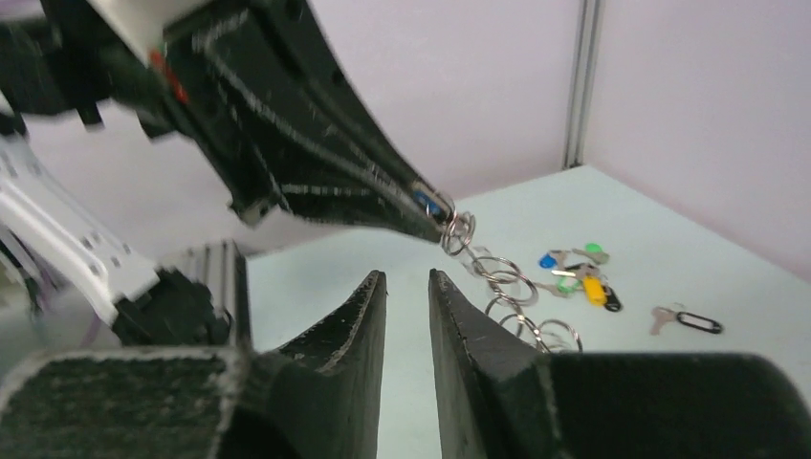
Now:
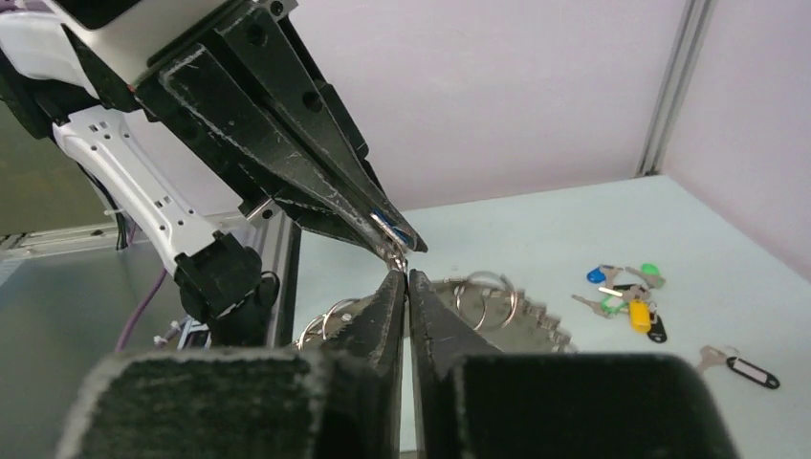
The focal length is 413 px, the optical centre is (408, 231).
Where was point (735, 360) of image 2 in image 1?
[683, 314]
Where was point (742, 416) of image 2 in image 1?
on the gripper
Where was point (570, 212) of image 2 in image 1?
[512, 208]
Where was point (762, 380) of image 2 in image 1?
[708, 327]
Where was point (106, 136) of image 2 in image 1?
[12, 173]
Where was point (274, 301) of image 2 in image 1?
[228, 336]
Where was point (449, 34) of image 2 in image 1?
[374, 51]
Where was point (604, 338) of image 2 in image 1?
[567, 316]
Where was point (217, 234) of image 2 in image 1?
[161, 272]
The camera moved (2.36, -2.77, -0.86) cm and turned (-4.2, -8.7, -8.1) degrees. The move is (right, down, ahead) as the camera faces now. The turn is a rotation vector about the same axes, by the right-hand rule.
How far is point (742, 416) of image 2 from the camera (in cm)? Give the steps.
In image 1: it moves with the camera, so can't triangulate
Estimated depth ≈ 3.1 cm
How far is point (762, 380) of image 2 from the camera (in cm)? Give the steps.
In image 1: (708, 327)
Lens distortion: small
With the camera's turn undone = (708, 327) rotated by (4.2, 8.7, 8.1) degrees = (791, 357)
Disparity in x = 791 - 762 = 29 px
Pixels from centre = 791 - 408 = 383 px
Depth = (focal length × move right - pixels from centre × move ahead) / disparity = (413 × 2.36 - 383 × (-0.86)) / 29 = (974.68 - (-329.38)) / 29 = 1304.06 / 29 = 45.0 cm
